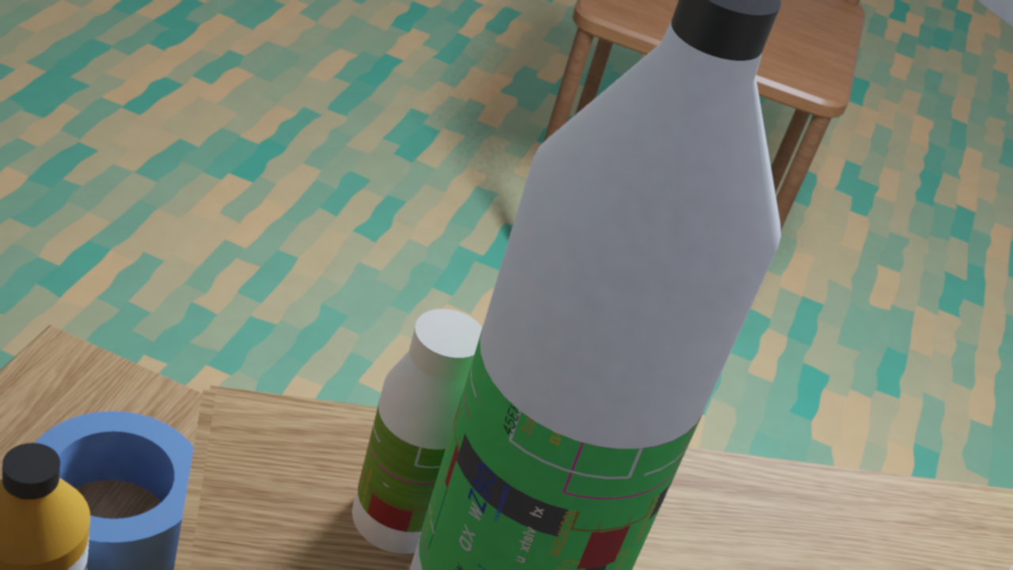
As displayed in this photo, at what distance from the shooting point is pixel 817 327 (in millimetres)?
2392

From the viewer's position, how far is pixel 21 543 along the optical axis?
0.750 meters

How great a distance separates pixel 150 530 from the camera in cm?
86.1

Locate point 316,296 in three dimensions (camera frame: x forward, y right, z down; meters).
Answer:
(2.139, -0.295, 0.018)

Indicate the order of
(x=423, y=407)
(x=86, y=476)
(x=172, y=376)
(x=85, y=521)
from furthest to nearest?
(x=172, y=376) > (x=86, y=476) > (x=85, y=521) > (x=423, y=407)

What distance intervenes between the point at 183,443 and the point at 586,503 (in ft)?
1.613

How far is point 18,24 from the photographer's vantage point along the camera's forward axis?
2.533 m

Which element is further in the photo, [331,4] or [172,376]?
[331,4]

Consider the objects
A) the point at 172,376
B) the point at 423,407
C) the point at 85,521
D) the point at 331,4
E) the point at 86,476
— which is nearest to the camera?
the point at 423,407

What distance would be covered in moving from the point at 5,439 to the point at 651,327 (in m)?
0.647

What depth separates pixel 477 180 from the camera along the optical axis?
249.4 centimetres

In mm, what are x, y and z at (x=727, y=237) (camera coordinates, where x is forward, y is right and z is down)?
(436, 70, -15)

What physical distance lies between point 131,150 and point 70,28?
0.396 m

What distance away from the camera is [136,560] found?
2.842ft

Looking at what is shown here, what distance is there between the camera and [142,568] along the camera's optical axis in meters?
0.874

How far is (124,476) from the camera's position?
3.102ft

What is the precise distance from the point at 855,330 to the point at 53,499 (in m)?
1.866

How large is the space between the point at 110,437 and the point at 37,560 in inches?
6.81

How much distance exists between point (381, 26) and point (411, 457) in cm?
235.8

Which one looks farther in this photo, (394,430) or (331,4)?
(331,4)

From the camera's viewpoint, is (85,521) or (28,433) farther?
(28,433)

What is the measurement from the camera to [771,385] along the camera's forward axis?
2236 millimetres

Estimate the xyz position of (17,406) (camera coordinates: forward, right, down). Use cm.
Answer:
(97.7, -34.8, 8.6)
